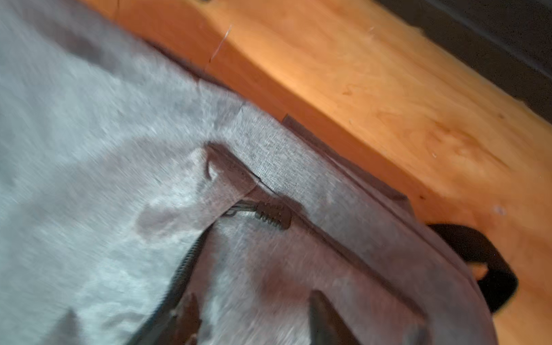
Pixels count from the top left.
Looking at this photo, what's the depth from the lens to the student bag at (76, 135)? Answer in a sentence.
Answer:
The estimated depth of the student bag at (76, 135) from the camera is 13.1 centimetres.
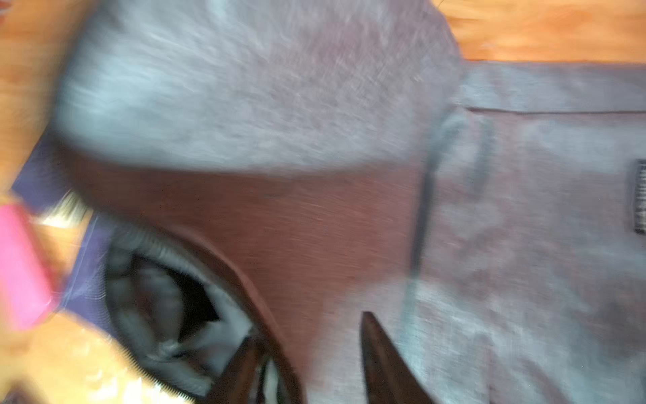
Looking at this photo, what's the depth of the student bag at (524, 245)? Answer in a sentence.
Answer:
The estimated depth of the student bag at (524, 245) from the camera is 16.3 centimetres.
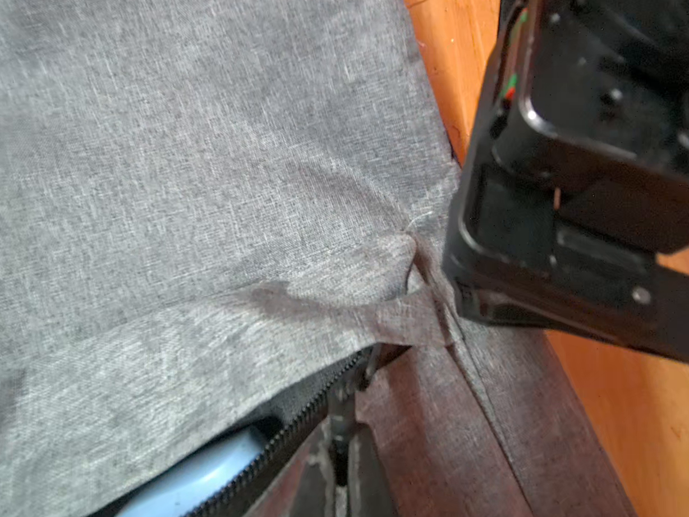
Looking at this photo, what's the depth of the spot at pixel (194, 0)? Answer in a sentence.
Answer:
The estimated depth of the spot at pixel (194, 0) from the camera is 14.7 centimetres.
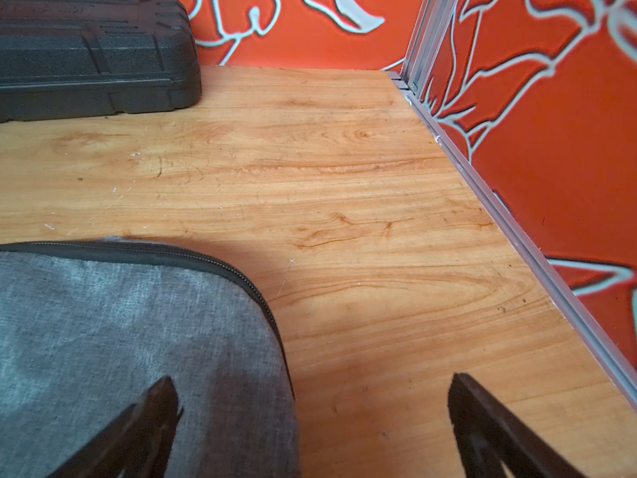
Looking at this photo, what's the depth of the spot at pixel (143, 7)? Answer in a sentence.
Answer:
The estimated depth of the spot at pixel (143, 7) from the camera is 27.6 centimetres.
